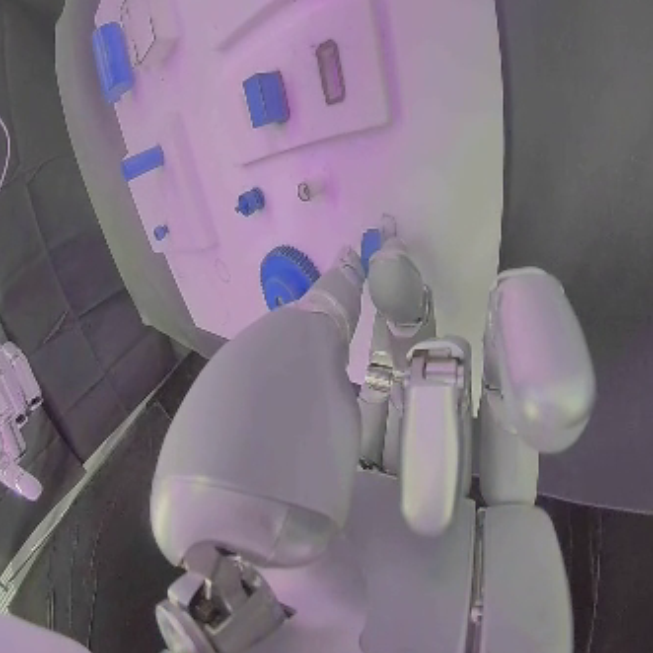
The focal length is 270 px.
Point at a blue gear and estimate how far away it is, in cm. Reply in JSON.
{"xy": [289, 273], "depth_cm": 18.5}
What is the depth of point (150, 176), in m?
0.228
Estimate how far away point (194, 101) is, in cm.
16.5
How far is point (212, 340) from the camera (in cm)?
37.4
